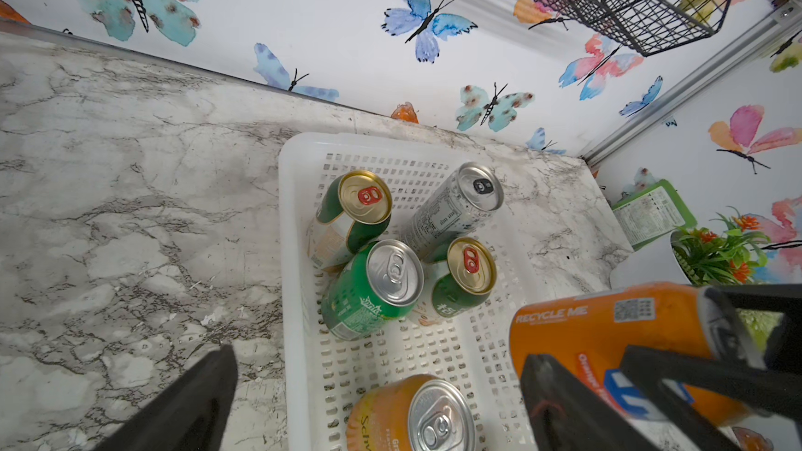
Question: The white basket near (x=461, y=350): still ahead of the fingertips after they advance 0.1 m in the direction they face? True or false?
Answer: True

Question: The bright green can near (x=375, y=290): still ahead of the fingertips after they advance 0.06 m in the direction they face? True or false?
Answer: True

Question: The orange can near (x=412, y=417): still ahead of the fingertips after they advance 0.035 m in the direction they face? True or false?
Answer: True

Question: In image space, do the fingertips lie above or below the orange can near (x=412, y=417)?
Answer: Above

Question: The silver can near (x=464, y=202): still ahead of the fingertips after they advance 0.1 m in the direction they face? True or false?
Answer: True

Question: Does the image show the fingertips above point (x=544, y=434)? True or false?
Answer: True

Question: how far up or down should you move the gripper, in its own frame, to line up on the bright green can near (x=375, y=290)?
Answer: 0.086 m down

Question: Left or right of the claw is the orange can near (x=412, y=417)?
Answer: right

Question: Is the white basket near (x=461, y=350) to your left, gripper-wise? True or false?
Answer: False

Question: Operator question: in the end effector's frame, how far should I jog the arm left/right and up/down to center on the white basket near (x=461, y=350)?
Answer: 0.100 m right and 0.239 m down

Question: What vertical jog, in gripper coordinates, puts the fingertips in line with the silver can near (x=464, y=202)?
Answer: 0.052 m down

